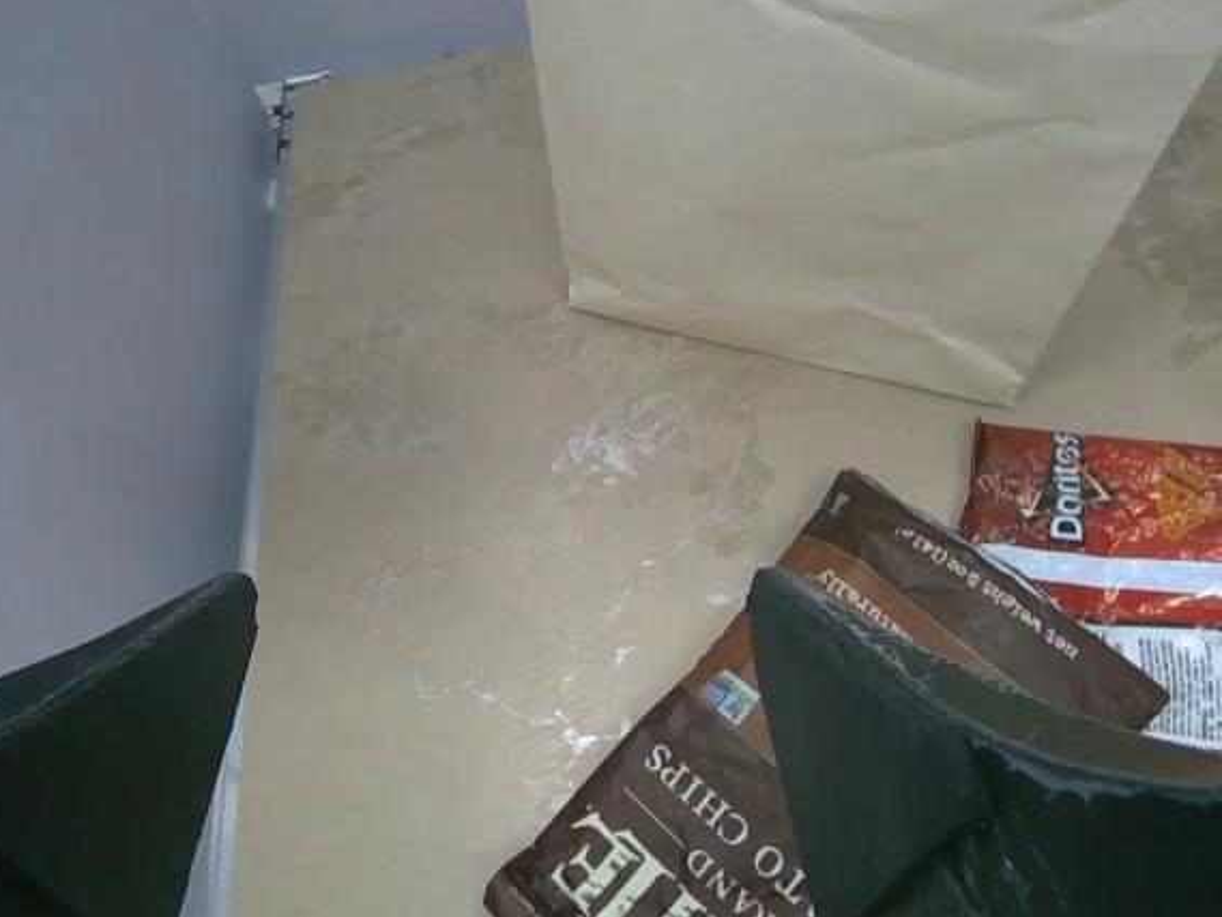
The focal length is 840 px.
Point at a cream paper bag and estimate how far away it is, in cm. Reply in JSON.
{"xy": [857, 149], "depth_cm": 32.8}
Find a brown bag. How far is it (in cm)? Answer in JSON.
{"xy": [671, 849], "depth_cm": 37.7}
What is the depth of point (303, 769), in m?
0.452
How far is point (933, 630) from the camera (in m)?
0.390
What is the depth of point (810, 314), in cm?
44.0
